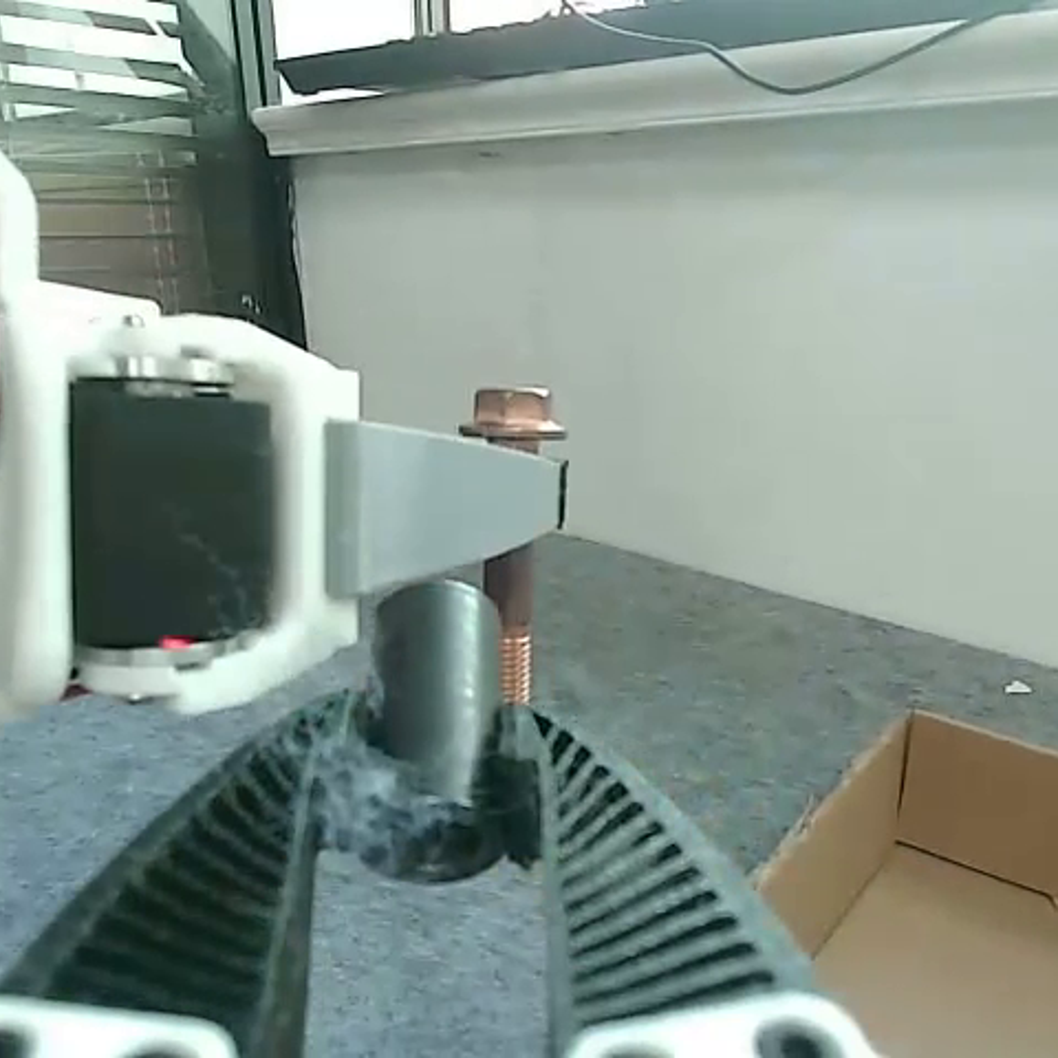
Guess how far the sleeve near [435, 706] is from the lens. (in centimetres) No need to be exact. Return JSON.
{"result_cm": 11}
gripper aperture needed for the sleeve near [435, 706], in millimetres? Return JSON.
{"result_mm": 14}
